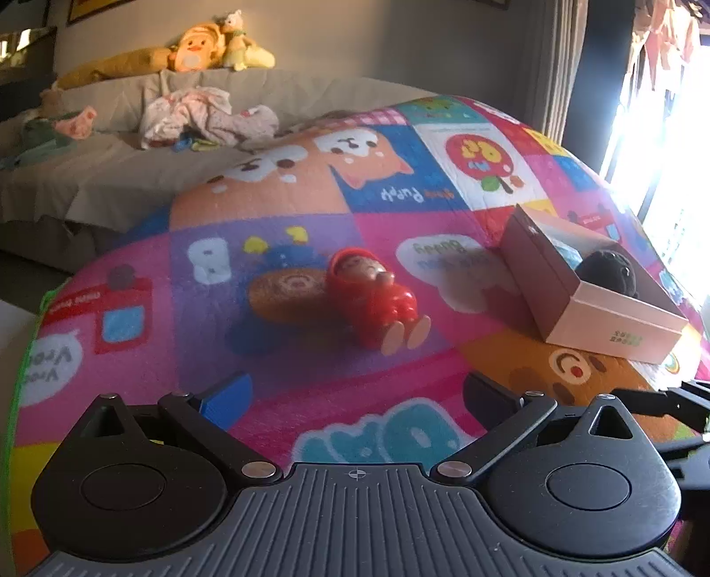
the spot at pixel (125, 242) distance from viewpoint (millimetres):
275
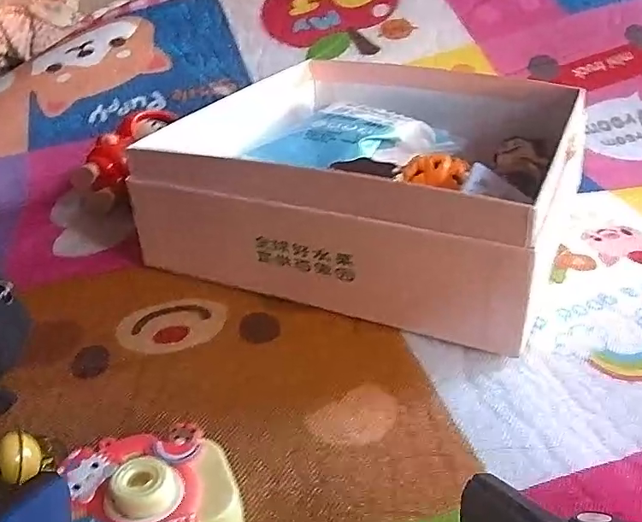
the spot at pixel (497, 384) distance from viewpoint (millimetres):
247
